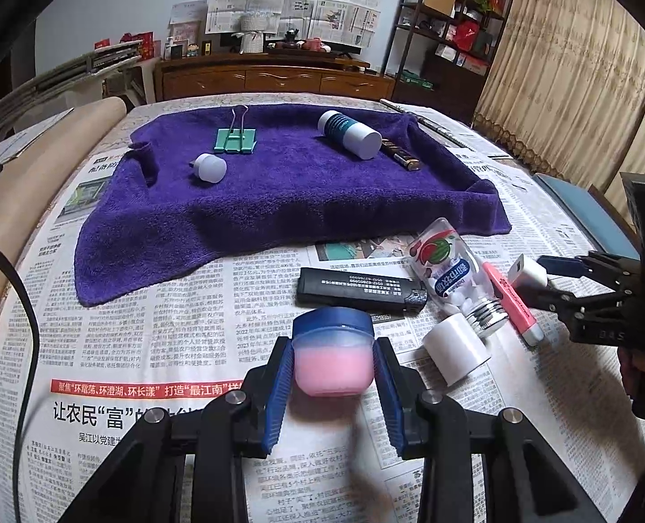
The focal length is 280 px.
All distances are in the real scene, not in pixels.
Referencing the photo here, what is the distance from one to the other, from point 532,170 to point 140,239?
9.042 ft

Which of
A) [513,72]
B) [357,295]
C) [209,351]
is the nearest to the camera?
[209,351]

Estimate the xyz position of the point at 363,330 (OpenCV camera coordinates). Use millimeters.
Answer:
(17, 28, 110)

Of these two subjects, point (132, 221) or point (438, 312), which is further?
point (438, 312)

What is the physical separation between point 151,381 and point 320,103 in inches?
19.55

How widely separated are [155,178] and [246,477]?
0.239 m

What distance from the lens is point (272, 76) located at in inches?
65.12

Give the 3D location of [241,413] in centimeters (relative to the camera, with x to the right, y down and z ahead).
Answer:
(-2.3, 4.2, 6.7)

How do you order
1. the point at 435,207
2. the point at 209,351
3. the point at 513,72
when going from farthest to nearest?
1. the point at 513,72
2. the point at 435,207
3. the point at 209,351

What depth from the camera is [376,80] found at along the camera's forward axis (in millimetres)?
1832

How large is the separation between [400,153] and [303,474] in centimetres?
31.6

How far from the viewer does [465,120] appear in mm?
2334

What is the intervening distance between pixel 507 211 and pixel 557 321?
0.543ft

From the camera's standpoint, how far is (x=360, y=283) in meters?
0.158

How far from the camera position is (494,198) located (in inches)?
8.73

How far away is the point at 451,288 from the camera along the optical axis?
15.4 cm

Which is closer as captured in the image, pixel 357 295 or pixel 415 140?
pixel 357 295

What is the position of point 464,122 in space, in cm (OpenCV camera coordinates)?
(146.0, -147.9, 235.0)

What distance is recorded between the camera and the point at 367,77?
180.4 cm

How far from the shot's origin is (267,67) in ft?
5.202

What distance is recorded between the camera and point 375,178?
0.859ft

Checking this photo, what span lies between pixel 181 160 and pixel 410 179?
242mm

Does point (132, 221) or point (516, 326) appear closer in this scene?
point (132, 221)
